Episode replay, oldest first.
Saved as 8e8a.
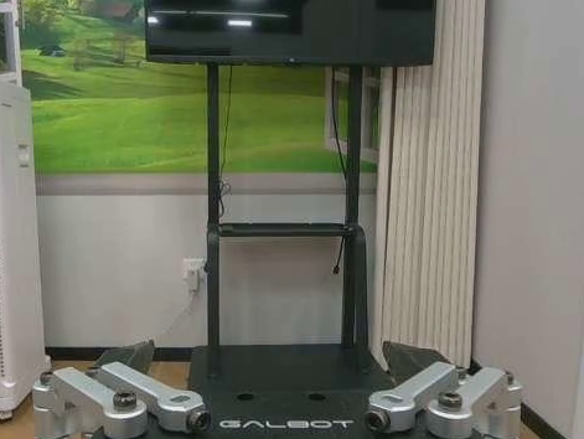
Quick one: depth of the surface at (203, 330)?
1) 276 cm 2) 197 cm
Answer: 2
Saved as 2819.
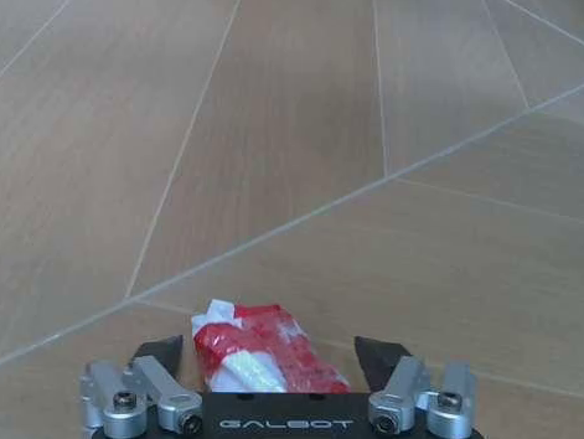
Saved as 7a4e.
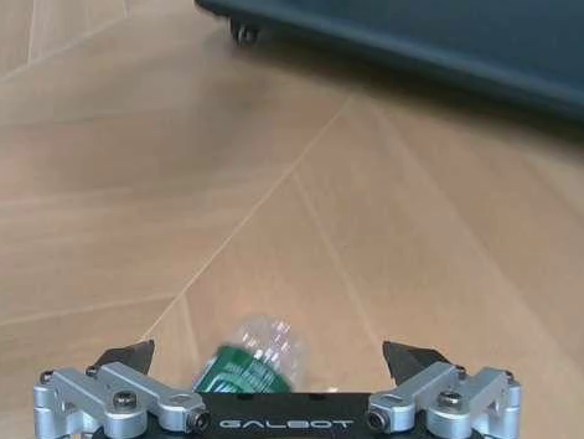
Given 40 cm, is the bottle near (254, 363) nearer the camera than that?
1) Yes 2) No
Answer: 1
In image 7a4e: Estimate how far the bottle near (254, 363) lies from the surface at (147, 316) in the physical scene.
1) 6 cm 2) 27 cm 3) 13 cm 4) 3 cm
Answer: 3
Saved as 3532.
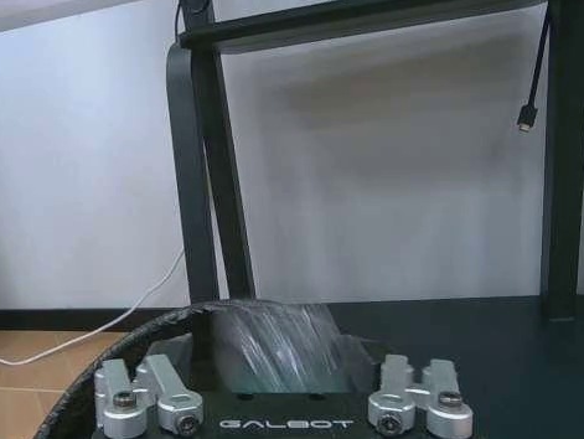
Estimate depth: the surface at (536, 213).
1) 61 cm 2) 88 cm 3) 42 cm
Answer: 2
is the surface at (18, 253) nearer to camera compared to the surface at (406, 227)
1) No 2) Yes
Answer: 1
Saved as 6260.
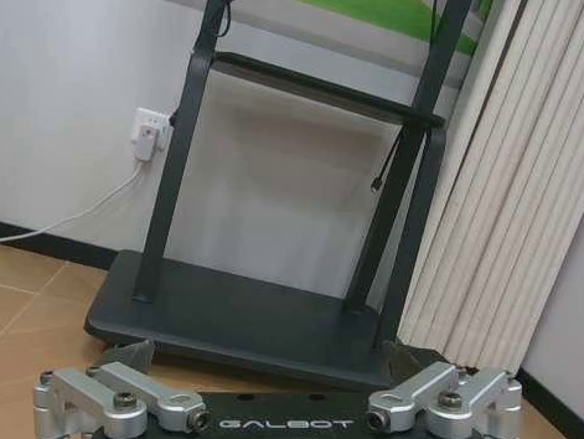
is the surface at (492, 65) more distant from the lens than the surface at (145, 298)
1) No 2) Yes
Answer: 2
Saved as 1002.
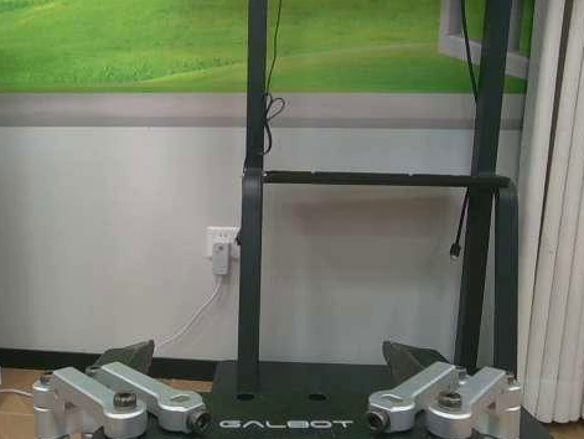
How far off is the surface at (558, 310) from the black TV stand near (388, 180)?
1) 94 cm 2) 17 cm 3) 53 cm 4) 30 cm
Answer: 3
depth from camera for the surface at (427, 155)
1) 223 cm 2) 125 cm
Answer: 2
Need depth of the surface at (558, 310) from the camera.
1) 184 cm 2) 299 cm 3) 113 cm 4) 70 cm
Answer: 3
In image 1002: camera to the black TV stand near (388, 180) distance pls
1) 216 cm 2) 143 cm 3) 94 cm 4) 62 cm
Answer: 3
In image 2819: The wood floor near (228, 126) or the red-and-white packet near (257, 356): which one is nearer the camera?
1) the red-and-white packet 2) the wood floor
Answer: 1
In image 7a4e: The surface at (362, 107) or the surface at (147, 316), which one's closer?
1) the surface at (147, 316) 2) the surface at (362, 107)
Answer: 1
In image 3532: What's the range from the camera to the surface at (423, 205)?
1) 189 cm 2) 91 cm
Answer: 2
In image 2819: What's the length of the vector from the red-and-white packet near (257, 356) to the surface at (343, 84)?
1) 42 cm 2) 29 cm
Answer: 2
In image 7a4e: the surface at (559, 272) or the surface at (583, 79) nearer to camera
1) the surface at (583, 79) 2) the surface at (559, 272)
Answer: 2
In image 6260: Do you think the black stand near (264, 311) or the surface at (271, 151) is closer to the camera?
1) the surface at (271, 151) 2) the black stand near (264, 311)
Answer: 2
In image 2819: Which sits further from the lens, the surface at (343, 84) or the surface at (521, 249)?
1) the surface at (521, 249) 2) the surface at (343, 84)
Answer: 2
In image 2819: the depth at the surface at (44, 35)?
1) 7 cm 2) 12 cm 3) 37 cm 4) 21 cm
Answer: 3
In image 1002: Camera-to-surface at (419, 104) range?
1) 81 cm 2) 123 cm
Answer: 2
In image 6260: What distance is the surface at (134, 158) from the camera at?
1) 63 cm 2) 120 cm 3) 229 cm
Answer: 2
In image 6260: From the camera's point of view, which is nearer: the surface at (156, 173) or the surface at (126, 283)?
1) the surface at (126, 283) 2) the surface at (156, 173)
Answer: 1
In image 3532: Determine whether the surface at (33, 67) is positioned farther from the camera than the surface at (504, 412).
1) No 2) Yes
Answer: 2
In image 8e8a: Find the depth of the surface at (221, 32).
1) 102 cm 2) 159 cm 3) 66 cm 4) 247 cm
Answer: 2
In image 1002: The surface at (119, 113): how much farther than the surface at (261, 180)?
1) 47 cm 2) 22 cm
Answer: 2
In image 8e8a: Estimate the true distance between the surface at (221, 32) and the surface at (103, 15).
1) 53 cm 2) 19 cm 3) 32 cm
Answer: 1
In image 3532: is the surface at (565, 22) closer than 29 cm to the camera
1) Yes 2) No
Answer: 2
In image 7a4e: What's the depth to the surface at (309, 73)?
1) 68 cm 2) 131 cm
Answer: 1
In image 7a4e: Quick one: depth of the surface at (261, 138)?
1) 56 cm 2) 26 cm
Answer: 1
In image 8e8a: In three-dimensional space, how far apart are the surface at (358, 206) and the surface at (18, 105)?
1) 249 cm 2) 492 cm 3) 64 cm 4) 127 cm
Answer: 4
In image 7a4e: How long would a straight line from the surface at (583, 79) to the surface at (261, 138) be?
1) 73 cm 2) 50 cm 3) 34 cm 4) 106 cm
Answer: 3
